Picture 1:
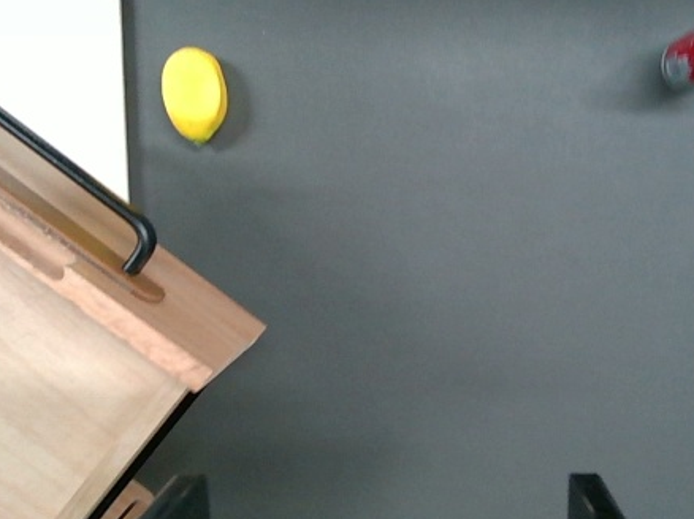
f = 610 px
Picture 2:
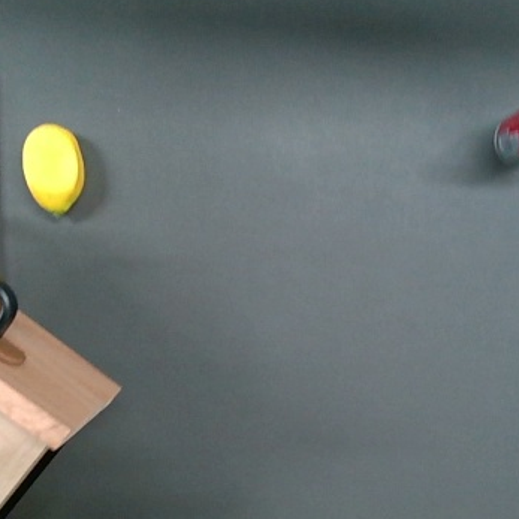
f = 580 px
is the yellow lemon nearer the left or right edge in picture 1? left
